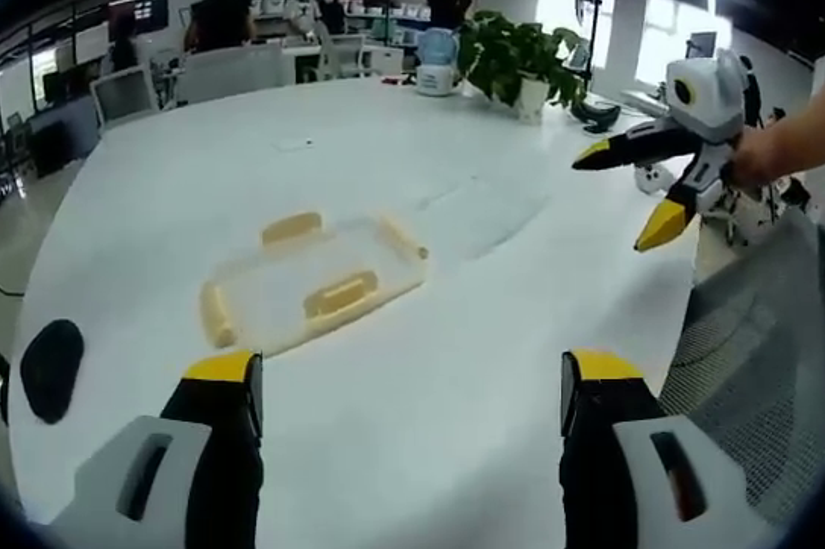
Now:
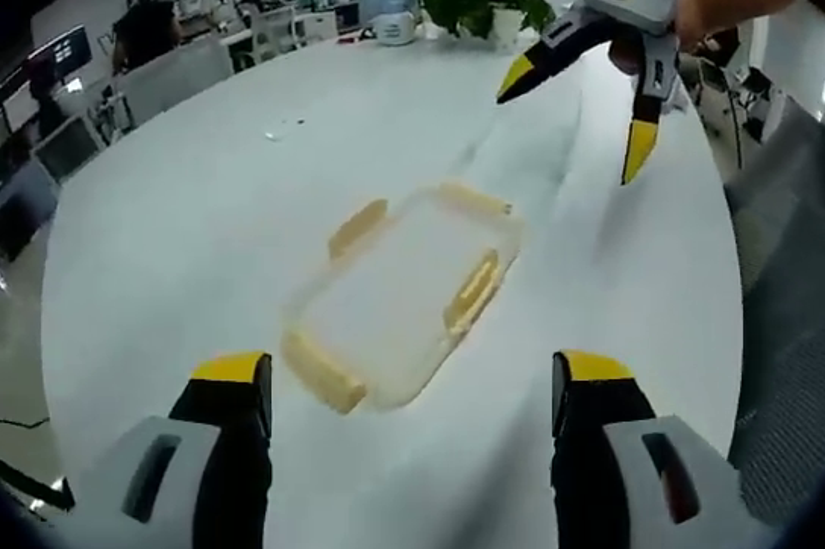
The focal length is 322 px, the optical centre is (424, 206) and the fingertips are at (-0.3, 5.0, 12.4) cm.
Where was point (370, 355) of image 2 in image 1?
[251, 317]
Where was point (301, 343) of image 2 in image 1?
[212, 292]
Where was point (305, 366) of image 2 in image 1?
[207, 307]
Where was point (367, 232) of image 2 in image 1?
[299, 236]
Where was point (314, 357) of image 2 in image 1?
[215, 302]
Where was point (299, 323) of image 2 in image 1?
[222, 282]
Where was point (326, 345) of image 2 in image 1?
[229, 300]
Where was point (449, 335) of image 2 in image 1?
[309, 322]
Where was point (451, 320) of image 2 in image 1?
[311, 310]
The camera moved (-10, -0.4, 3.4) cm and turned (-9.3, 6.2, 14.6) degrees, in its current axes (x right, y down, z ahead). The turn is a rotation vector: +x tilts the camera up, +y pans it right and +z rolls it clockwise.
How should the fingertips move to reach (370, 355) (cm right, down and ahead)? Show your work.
Match in image 1: (251, 317)
Lens distortion: too large to triangulate
Depth by eye ≈ 18.1 cm
Right of the camera ≈ -3.4 cm
Down from the camera ≈ 9.2 cm
From the fingertips = (right, down, depth) - fingertips = (-3.4, 9.2, 18.1) - (-0.3, 5.0, 12.4) = (-3.1, 4.2, 5.7) cm
Would the fingertips close on that exact spot? no
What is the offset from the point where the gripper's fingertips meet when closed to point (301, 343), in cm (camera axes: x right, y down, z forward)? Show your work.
Match in image 1: (212, 292)
Lens distortion: too large to triangulate
Depth by eye ≈ 17.6 cm
Right of the camera ≈ -7.7 cm
Down from the camera ≈ 8.5 cm
From the fingertips = (right, down, depth) - fingertips = (-7.7, 8.5, 17.6) - (-0.3, 5.0, 12.4) = (-7.4, 3.5, 5.2) cm
Would the fingertips close on that exact spot? no
